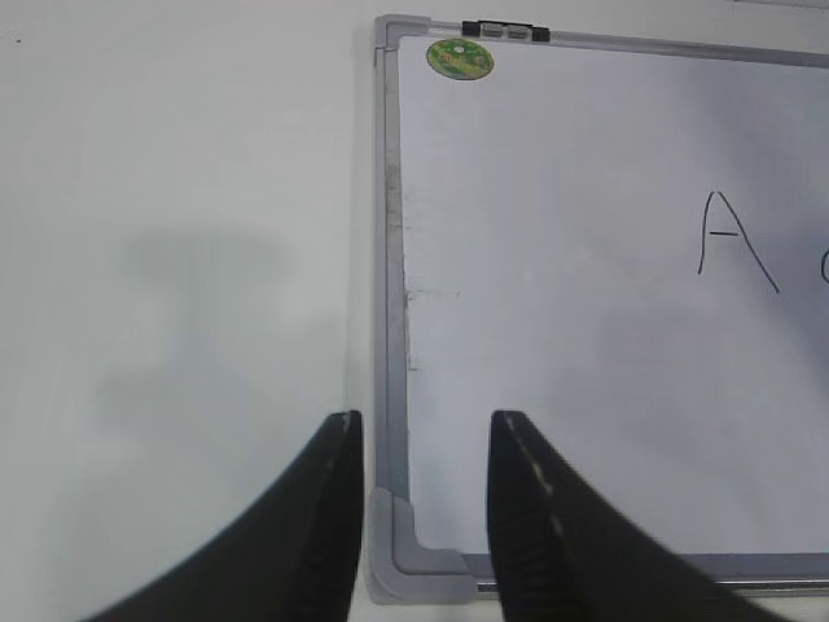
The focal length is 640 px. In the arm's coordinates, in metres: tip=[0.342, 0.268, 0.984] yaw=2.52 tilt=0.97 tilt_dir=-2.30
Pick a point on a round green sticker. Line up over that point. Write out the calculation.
Round green sticker: at (459, 58)
Where the gripper would land: (353, 600)
Offset right in the picture ≈ 0.055 m
Offset up in the picture ≈ 0.370 m
Picture right, in the arm's axes = (cos(yaw), sin(yaw)) = (cos(2.52), sin(2.52)) = (-0.813, 0.582)
Picture up, in the arm's axes = (-sin(yaw), cos(yaw)) = (-0.582, -0.813)
Move = offset right × picture right + offset up × picture up = 0.055 × (-0.813, 0.582) + 0.370 × (-0.582, -0.813) = (-0.260, -0.269) m
New position = tip + move = (0.342, 0.268) + (-0.260, -0.269) = (0.082, -0.001) m
Length of the move = √((-0.260)² + (-0.269)²) = 0.374 m
Lined up before moving (within 0.02 m)? 0.374 ≥ 0.02, so no
